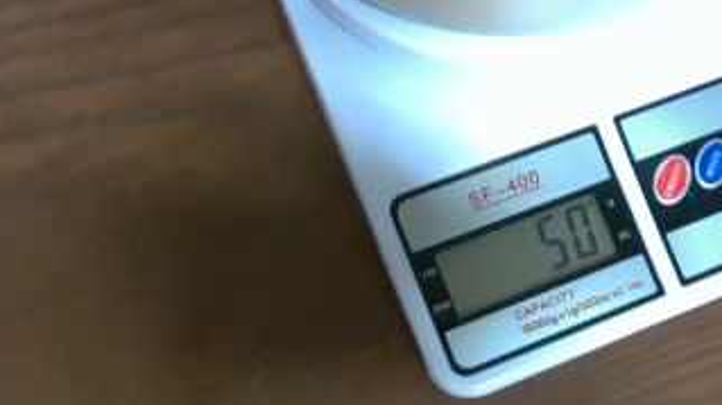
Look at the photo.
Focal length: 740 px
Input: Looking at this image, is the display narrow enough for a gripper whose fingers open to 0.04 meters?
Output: yes
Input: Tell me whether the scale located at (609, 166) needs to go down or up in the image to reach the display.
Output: down
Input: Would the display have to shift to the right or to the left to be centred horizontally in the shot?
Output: left
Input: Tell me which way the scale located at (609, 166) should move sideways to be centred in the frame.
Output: left
